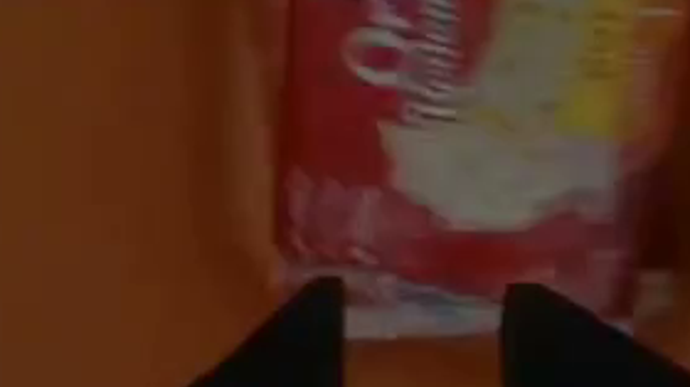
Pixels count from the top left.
What's the depth of pixel (452, 16) in this frame? In cm, please. No need to be exact. -> ~21 centimeters
How far does the camera sit from pixel (558, 97)? In cm, please. No need to be exact. -> ~21 centimeters
Judging from the image, how far is pixel (346, 161) from pixel (119, 97)? In cm, please. No need to be exact. -> ~6 centimeters
I'm wondering how far pixel (558, 97) is from pixel (370, 178). In cm, please. No need to be exact. -> ~6 centimeters
What's the range from the camera to pixel (370, 178)? In cm, please. No need to be exact. -> ~22 centimeters
Pixel (452, 16) is how far from pixel (144, 353)? In cm, please. No need to be exact. -> ~13 centimeters
Depth of pixel (144, 353) from the viewer? In cm, please. No need to be exact. -> ~23 centimeters
